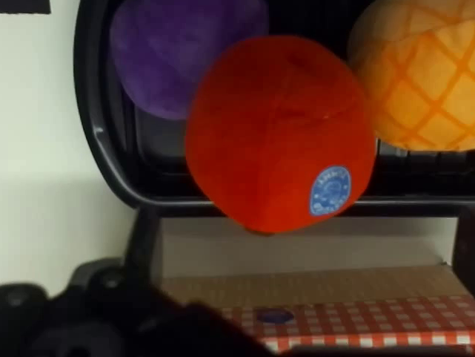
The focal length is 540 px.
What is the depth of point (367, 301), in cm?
28.5
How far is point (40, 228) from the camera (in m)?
0.354
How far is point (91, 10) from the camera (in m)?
0.280
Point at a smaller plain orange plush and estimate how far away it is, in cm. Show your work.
Location: (278, 132)
Opposite edges: (255, 37), (298, 228)
Apparent span = √((298 - 255)² + (228 - 37)²) = 196 px
Physical span ≈ 7.8 cm
Distance from the camera = focal length · physical span / apparent span = 540 · 7.8 / 196 = 21.5 cm
